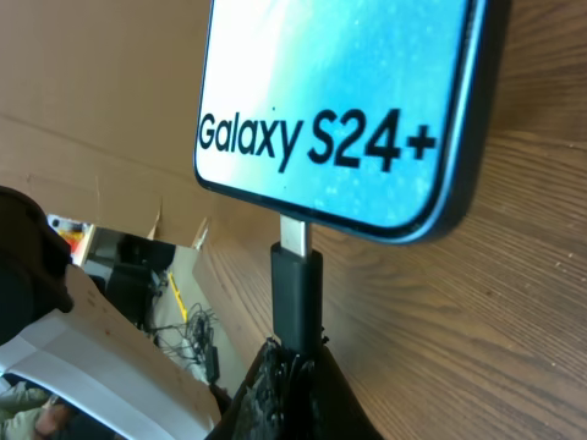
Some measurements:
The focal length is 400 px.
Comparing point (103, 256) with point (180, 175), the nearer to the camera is point (180, 175).
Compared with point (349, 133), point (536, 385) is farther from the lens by 22.2 cm.
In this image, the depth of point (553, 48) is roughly 33.7 cm.
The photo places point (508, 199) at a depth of 33.7 cm.
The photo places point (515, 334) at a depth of 30.5 cm.
